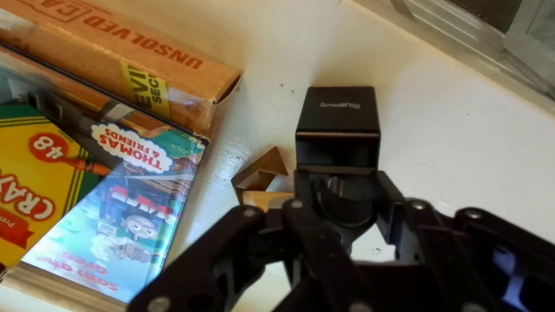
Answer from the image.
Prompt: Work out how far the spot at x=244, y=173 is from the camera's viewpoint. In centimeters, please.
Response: Roughly 28.4 centimeters.

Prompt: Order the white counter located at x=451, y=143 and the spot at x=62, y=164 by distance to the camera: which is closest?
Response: The spot at x=62, y=164, I think.

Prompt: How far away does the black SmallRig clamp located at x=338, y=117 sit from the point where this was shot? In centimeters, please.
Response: Depth: 18.7 centimeters.

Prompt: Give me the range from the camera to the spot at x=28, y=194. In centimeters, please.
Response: Looks like 18.6 centimeters.

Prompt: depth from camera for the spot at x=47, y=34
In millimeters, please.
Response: Approximately 187 millimeters.

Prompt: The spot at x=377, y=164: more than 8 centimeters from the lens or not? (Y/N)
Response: Y

